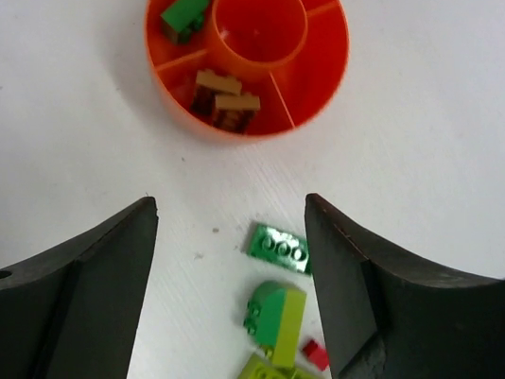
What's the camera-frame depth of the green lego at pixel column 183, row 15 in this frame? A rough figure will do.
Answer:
284 millimetres.
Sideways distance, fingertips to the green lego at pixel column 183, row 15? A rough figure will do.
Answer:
40 millimetres to the left.
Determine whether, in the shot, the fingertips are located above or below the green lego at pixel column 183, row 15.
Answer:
Below.
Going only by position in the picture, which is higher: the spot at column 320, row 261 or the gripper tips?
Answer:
The gripper tips.
